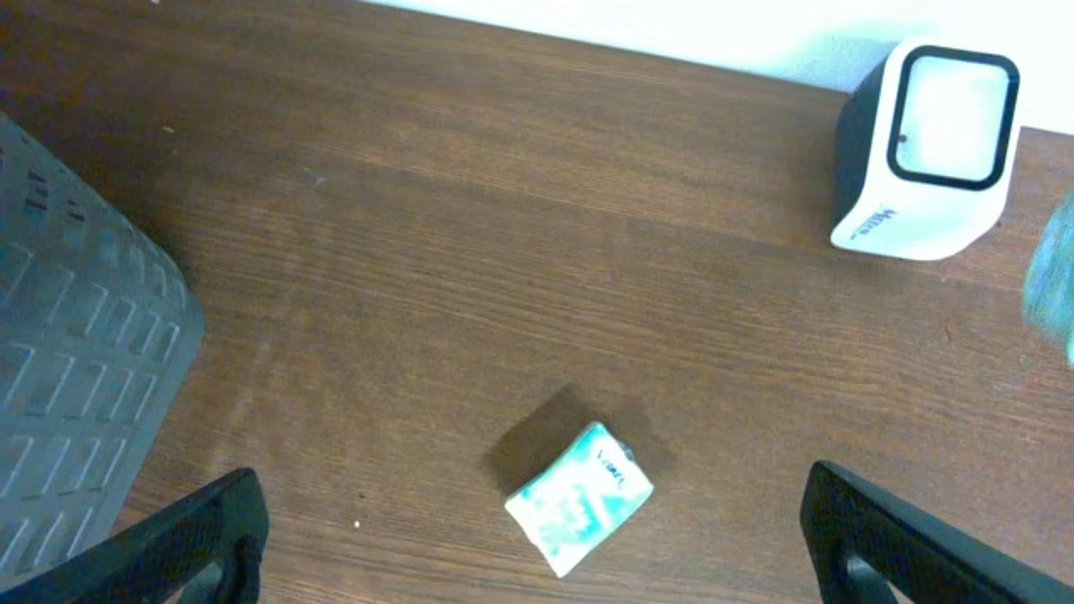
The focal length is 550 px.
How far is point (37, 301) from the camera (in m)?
0.221
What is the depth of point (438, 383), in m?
0.363
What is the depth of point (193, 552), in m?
0.076
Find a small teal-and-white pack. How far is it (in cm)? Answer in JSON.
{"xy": [588, 494], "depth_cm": 31.8}
